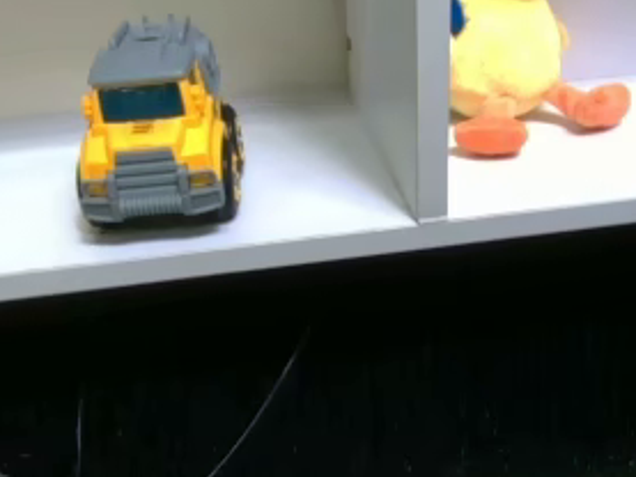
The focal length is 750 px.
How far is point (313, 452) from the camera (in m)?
0.33
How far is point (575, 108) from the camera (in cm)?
35.6
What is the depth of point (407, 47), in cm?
28.1
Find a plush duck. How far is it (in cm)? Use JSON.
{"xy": [508, 47], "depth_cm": 35.1}
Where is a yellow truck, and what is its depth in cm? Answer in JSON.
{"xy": [159, 168], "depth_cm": 29.1}
